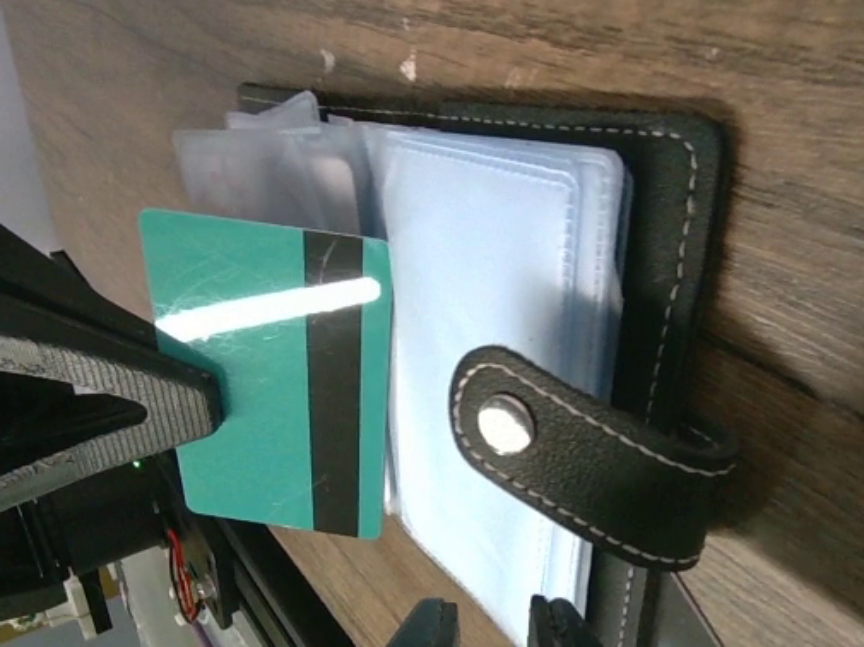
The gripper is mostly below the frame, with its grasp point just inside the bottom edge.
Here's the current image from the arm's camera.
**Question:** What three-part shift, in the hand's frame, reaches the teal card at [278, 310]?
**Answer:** 47 millimeters left, 27 millimeters up and 69 millimeters forward, gripper frame.

